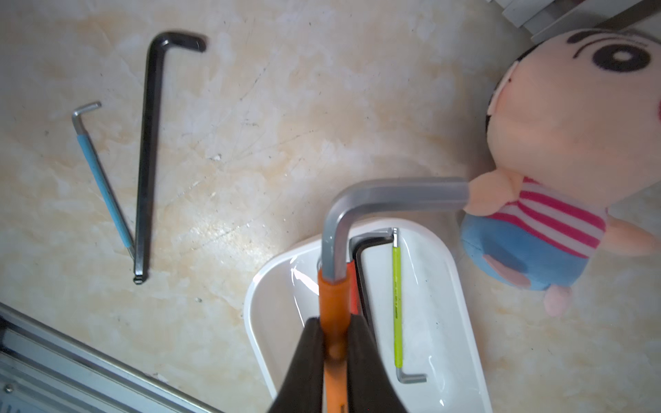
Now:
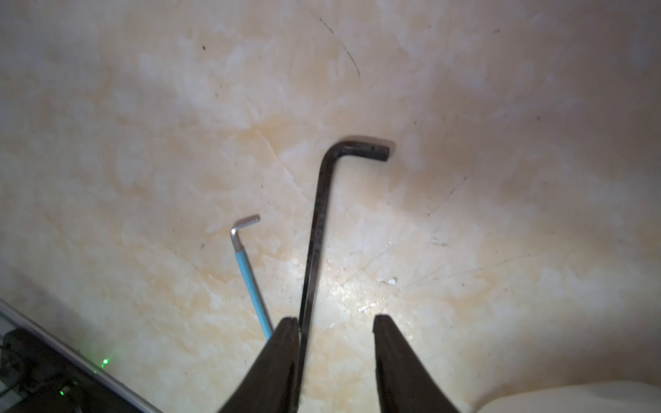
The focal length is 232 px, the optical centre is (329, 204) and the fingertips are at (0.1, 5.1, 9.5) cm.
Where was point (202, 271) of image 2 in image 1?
[48, 158]
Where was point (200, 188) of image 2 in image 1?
[40, 76]
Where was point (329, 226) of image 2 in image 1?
[163, 111]
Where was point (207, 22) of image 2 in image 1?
out of view
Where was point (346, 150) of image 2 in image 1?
[170, 41]
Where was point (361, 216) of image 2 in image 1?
[189, 101]
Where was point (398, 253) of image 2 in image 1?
[220, 133]
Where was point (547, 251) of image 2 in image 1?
[324, 127]
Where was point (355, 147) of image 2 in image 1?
[175, 38]
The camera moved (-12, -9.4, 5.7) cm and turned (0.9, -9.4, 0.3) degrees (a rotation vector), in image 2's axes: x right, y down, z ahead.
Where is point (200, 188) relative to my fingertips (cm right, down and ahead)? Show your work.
Match in image 1: (40, 76)
Lens distortion: small, but non-square pixels can throw off triangulation
Depth ≈ 20.3 cm
Right of the camera = (x − centre x) × depth ÷ focal length = (200 − 329) × 20.3 ÷ 232 = -11.3 cm
Down from the camera = (y − centre y) × depth ÷ focal length = (188 − 204) × 20.3 ÷ 232 = -1.4 cm
From the fingertips = (right, down, depth) − fingertips = (-11.3, -1.4, 20.3) − (0.1, 5.1, 9.5) = (-11.4, -6.5, 10.8) cm
If I closed now, would that point be between the fingertips? no
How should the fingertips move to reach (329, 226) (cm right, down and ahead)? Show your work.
Match in image 1: (163, 111)
Lens distortion: small
Without the rotation = (163, 111) rotated by (-0.9, 9.4, -0.3) degrees = (215, 124)
Shift in x = 215 − 329 = -114 px
Pixels from centre = 215 − 329 = -114 px
Depth = (focal length × move right − pixels from centre × move ahead) ÷ shift = (232 × (-12) − (-114) × 5.7) ÷ (-114) = (-2784 − (-649.8)) ÷ (-114) = -2134.2 ÷ (-114) = 18.7 cm
Right of the camera ≈ 0.0 cm
Down from the camera ≈ 1.6 cm
From the fingertips = (right, down, depth) − fingertips = (0.0, 1.6, 18.7) − (0.1, 5.1, 9.5) = (-0.1, -3.5, 9.2) cm
If I closed now, would that point be between the fingertips? no
